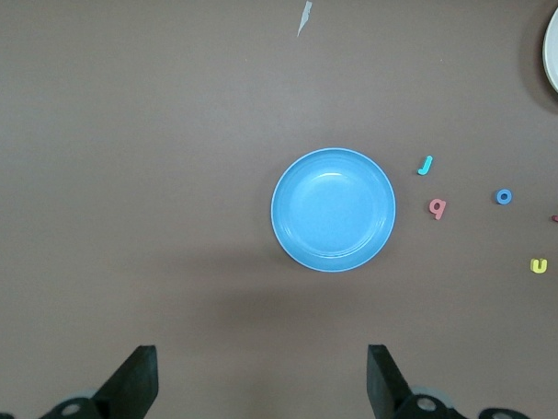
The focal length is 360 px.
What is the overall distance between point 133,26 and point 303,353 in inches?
23.61

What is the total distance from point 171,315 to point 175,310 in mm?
11

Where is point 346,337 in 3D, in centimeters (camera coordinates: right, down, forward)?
(11.7, 22.3, 61.2)

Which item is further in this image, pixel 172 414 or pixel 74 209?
pixel 172 414

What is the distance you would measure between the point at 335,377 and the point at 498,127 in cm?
50.3

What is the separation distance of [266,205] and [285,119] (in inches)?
5.59

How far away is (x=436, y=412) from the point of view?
0.098 meters

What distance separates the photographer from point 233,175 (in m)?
0.582

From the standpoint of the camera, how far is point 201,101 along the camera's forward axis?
0.569 meters

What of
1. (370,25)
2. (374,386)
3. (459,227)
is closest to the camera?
(374,386)

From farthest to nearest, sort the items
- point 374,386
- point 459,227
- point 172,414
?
point 172,414 > point 459,227 > point 374,386

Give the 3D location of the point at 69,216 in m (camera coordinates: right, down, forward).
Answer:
(-0.346, 0.012, 0.592)

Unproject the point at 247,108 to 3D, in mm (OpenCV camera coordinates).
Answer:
(-49, -160, 570)

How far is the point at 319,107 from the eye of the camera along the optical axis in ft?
1.866

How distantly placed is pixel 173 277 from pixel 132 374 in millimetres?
497

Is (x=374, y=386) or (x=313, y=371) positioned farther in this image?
(x=313, y=371)

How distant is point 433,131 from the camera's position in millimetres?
572

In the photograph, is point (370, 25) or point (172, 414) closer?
point (370, 25)

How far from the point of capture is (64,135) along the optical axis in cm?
57.6

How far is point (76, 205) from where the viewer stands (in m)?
0.589

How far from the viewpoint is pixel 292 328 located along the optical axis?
0.611 meters

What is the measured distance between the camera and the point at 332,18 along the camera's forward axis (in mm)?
553

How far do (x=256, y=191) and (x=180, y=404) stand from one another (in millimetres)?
406
